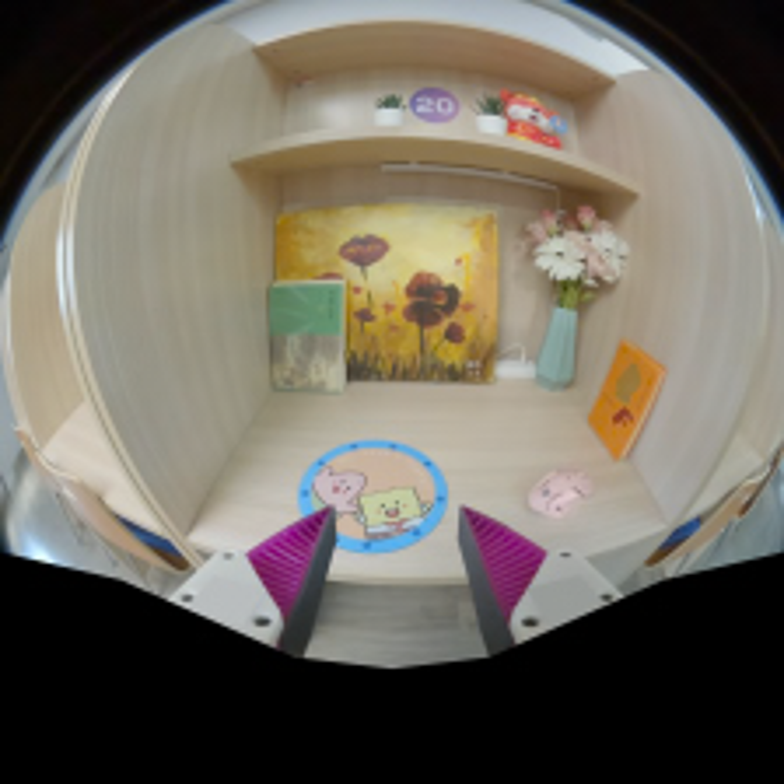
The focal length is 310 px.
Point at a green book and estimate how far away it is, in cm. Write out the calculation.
Pixel: (306, 337)
Endpoints: (308, 281), (308, 390)
Size in the image = 390 - 281 = 109 px
Real size ~ 23.6 cm
Distance from the camera = focal length * real size / size in the image = 310 * 23.6 / 109 = 67.1 cm
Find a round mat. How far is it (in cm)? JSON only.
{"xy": [376, 491], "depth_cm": 42.3}
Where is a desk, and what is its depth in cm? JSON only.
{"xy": [491, 470], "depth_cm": 45.7}
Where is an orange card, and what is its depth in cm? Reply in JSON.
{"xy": [628, 397], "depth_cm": 42.5}
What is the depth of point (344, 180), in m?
0.57
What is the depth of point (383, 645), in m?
0.79
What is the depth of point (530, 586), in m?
0.08
